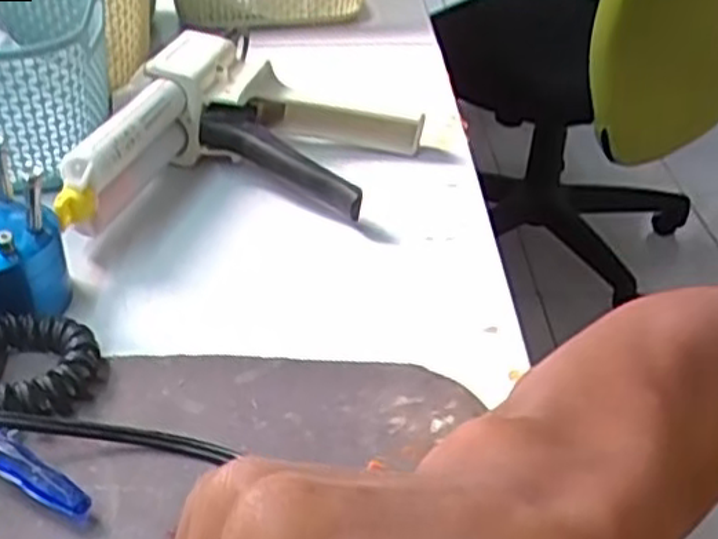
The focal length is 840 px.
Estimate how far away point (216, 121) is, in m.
0.396
